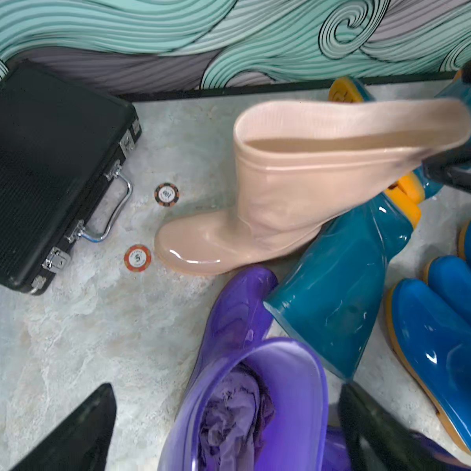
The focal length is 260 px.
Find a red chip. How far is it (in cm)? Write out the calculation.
Location: (136, 256)
Opposite edges: (127, 268), (147, 248)
Size in the image = √((147 - 127)² + (268 - 248)²) = 28 px
Real size ≈ 4.1 cm
Depth = focal length × real size / size in the image = 260 × 4.1 / 28 = 38.1 cm
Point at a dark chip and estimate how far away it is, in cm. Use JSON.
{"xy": [167, 194], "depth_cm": 44.2}
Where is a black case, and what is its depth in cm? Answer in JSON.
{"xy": [11, 171], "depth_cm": 36.9}
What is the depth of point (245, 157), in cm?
17.2
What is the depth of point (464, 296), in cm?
38.7
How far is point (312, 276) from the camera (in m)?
0.35
